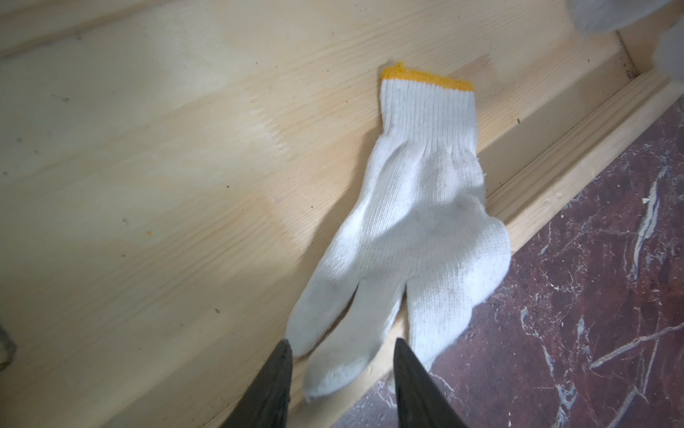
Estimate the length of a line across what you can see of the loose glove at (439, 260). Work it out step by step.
Real size ≈ 9.0 cm
Edges: (342, 223), (499, 283)
Size in pixels = sqrt((499 - 342)^2 + (283 - 223)^2) = 168 px
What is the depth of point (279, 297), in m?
0.145
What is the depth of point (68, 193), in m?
0.124
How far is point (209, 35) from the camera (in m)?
0.147
